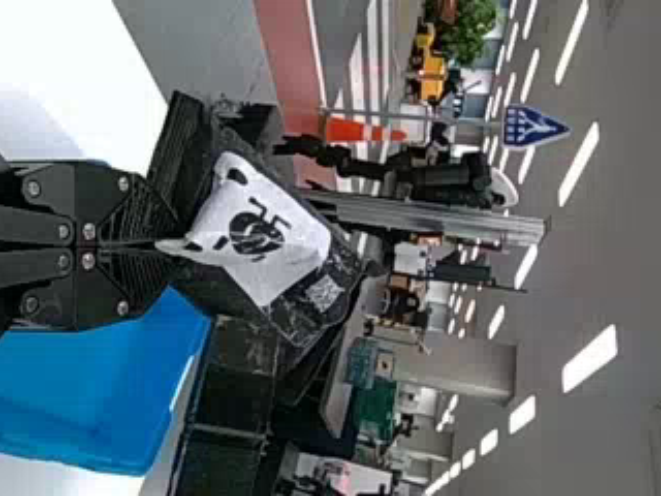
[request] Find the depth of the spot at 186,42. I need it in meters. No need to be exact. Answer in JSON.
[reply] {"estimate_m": 1.9}
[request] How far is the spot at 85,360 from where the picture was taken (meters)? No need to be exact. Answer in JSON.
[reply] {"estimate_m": 0.5}
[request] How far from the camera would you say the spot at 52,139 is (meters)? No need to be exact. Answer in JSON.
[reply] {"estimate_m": 0.4}
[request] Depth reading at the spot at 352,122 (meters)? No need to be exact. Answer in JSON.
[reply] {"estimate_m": 4.0}
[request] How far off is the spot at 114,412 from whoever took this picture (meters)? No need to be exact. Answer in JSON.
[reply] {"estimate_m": 0.6}
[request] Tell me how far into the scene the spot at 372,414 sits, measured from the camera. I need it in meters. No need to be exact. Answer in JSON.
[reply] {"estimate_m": 3.2}
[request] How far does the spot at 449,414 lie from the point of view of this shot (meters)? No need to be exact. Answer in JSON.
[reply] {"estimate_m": 7.7}
